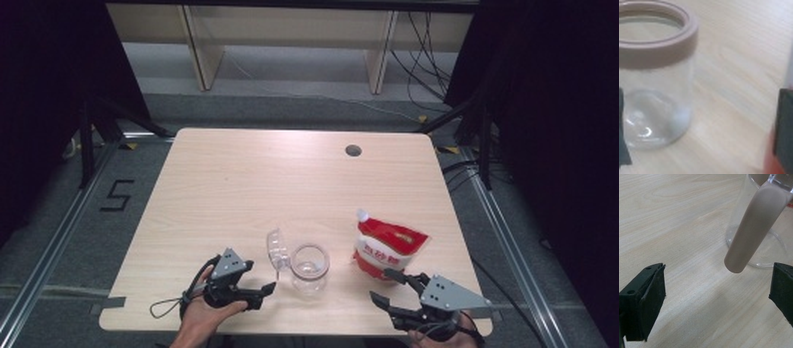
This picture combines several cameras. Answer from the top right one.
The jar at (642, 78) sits 20.9 cm from the camera.
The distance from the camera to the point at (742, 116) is 29.1 cm.
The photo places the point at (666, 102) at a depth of 23.0 cm.
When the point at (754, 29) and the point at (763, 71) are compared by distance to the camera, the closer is the point at (763, 71).
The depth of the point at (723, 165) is 24.5 cm.
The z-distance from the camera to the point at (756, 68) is 35.5 cm.
